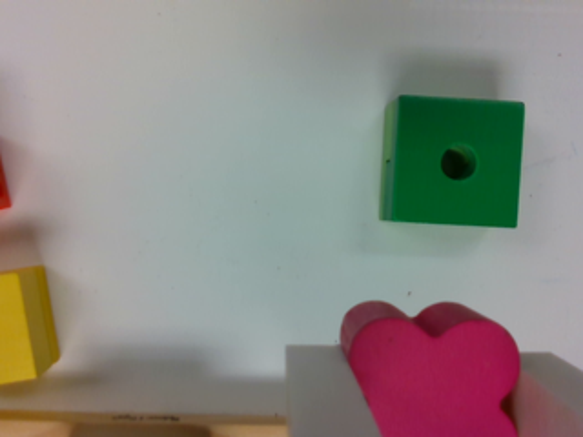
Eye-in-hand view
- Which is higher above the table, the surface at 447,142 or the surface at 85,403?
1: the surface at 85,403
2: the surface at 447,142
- 2: the surface at 447,142
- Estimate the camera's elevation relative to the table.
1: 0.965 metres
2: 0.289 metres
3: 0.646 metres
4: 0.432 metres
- 2: 0.289 metres
